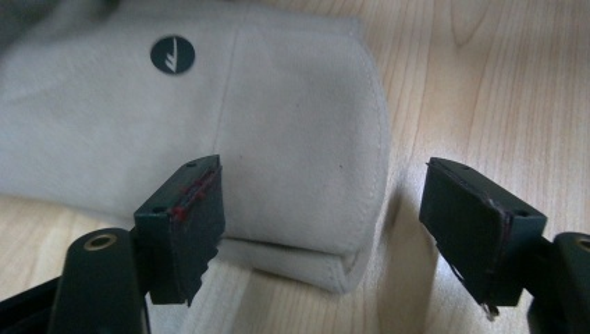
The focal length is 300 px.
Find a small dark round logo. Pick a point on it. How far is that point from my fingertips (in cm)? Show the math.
Where the fingertips would meet: pixel (320, 187), depth ≈ 11.4 cm
Small dark round logo: pixel (173, 50), depth ≈ 12.1 cm
Forward = object depth - fingertip depth = 12.1 - 11.4 = 0.7 cm
Right of the fingertips ≈ -5.9 cm
Down from the fingertips ≈ -5.5 cm
Total distance = sqrt(forward^2 + right^2 + down^2) = sqrt(0.7^2 + (-5.9)^2 + (-5.5)^2) = 8.1 cm
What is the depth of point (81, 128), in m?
0.111
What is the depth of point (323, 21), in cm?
12.2
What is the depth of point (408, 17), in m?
0.136
